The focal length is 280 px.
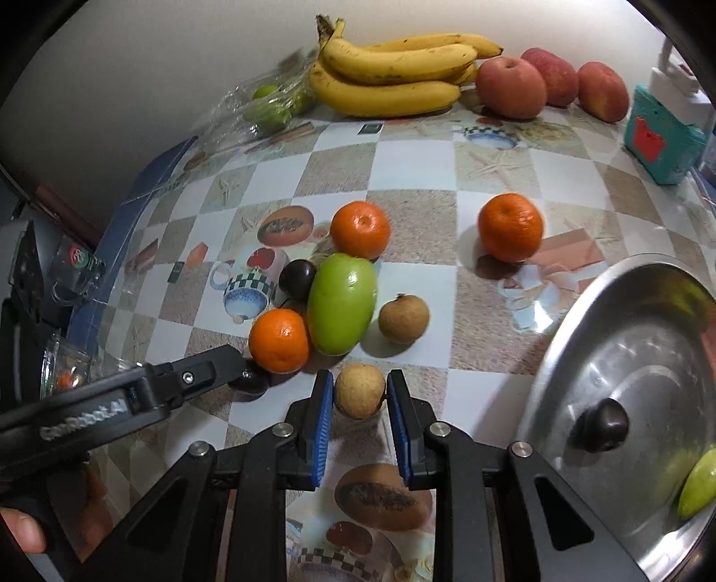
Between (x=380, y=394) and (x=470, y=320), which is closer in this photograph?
(x=380, y=394)

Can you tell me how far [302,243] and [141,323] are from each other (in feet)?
0.694

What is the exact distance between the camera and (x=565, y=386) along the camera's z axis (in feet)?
0.349

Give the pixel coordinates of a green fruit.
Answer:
(698, 486)

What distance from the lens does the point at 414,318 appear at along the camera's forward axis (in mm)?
132

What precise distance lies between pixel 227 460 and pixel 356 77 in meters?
0.319

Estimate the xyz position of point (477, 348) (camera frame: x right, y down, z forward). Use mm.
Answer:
(65, 22, 137)

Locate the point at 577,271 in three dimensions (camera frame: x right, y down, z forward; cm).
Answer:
(13.9, -2.3, 13.1)

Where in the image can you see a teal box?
(662,139)

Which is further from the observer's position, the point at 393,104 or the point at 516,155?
the point at 393,104

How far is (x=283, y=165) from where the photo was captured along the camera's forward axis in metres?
0.244

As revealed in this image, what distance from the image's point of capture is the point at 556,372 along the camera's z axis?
0.312ft

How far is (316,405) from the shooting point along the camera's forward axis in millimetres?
92

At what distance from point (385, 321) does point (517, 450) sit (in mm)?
89

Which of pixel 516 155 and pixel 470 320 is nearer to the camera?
pixel 470 320

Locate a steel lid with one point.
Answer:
[627, 385]

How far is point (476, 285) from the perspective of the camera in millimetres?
149

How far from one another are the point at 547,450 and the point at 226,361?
179mm

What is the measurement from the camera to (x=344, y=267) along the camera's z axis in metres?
0.140

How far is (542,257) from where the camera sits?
0.465ft

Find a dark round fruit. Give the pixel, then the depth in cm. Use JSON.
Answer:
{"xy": [298, 280], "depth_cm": 16.4}

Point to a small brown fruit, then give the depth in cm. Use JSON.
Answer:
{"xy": [360, 392], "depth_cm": 11.0}
